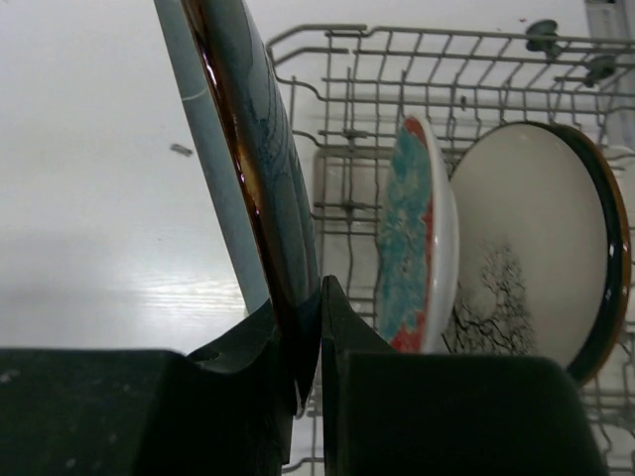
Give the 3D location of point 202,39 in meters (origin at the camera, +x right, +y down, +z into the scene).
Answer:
(-0.025, -0.040, 0.079)

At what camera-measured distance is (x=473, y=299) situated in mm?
358

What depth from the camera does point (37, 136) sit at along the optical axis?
19.30 inches

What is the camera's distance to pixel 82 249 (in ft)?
1.518

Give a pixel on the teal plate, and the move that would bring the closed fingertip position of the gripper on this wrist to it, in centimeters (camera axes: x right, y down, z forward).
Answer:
(248, 149), offset (-1.1, -3.8, -6.2)

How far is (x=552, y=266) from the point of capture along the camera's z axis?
10.42 inches

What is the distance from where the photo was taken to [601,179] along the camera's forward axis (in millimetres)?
227

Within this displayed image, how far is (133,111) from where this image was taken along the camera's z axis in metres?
0.500

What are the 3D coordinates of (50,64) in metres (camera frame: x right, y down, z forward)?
(-0.366, -0.226, 0.511)

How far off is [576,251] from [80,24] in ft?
2.098

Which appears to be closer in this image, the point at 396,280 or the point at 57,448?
the point at 57,448

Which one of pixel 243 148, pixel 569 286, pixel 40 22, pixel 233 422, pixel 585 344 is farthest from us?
pixel 40 22

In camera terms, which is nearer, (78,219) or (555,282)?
(555,282)

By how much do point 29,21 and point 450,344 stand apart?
672 mm

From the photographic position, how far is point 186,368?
34 millimetres

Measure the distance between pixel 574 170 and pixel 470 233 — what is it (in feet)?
0.433

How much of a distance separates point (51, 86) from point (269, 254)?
1.875ft

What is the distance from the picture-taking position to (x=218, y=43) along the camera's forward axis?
0.263 feet
